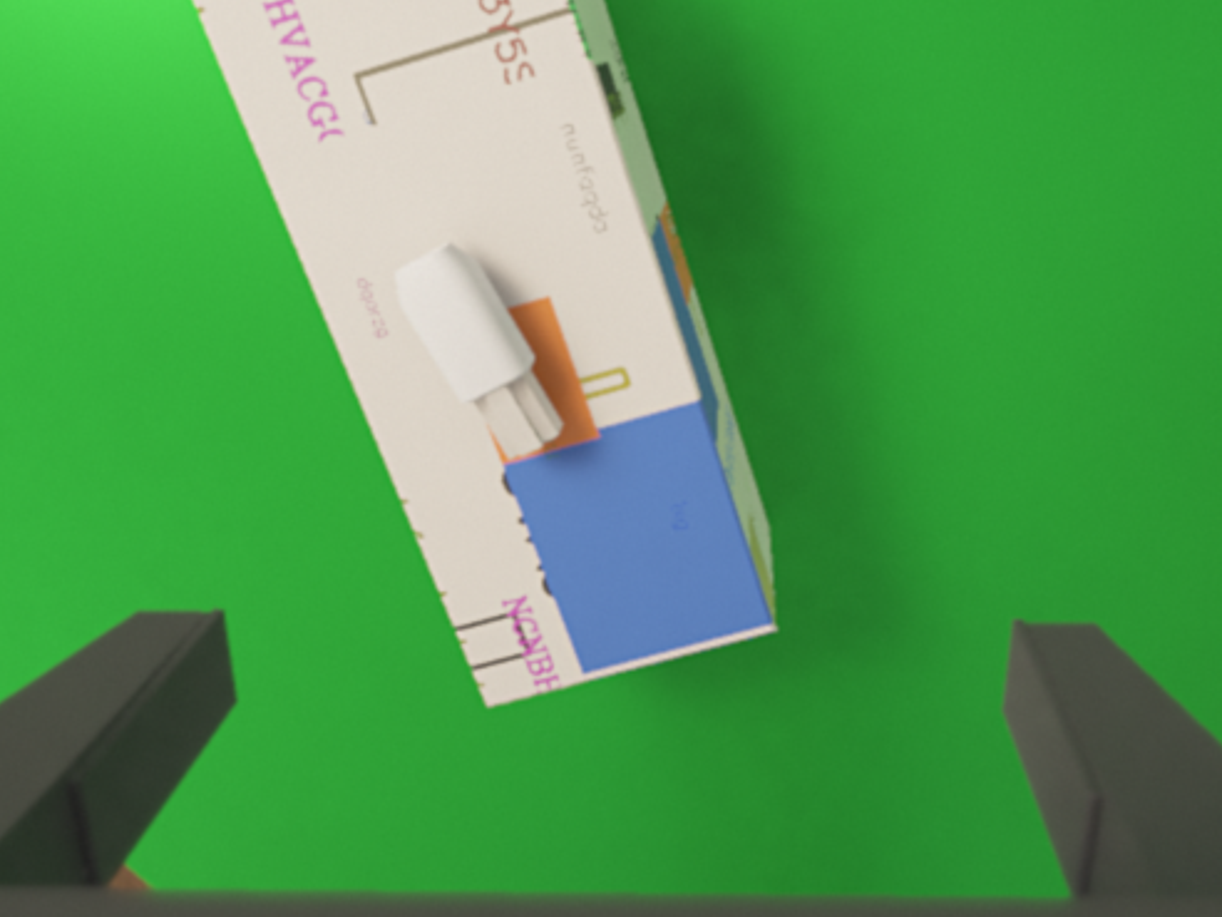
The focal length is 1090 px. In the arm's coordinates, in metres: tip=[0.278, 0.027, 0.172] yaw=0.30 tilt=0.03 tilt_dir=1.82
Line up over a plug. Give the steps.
Plug: pixel (478, 346)
Where the gripper would land: (691, 267)
Offset right in the image: about -0.039 m
Offset up in the image: about -0.001 m
Image right, in the arm's axes = (cos(yaw), sin(yaw)) = (cos(0.30), sin(0.30)) = (0.955, 0.296)
Image up, in the arm's axes = (-sin(yaw), cos(yaw)) = (-0.296, 0.955)
Move = offset right * image right + offset up * image up = -0.039 * (0.955, 0.296) + (-0.001) * (-0.296, 0.955) = (-0.037, -0.012) m
New position = tip + move = (0.278, 0.027) + (-0.037, -0.012) = (0.241, 0.015) m
Length of the move = sqrt((-0.037)^2 + (-0.012)^2) = 0.039 m
Already lined up (within 0.02 m)? 0.039 >= 0.02, so no
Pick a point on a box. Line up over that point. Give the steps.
Box: pixel (540, 182)
Where the gripper would land: (691, 267)
Offset right in the image: about -0.029 m
Offset up in the image: about 0.029 m
Image right, in the arm's axes = (cos(yaw), sin(yaw)) = (cos(0.30), sin(0.30)) = (0.955, 0.296)
Image up, in the arm's axes = (-sin(yaw), cos(yaw)) = (-0.296, 0.955)
Move = offset right * image right + offset up * image up = -0.029 * (0.955, 0.296) + 0.029 * (-0.296, 0.955) = (-0.036, 0.019) m
New position = tip + move = (0.278, 0.027) + (-0.036, 0.019) = (0.242, 0.046) m
Length of the move = sqrt((-0.036)^2 + 0.019^2) = 0.041 m
Already lined up (within 0.02 m)? 0.041 >= 0.02, so no
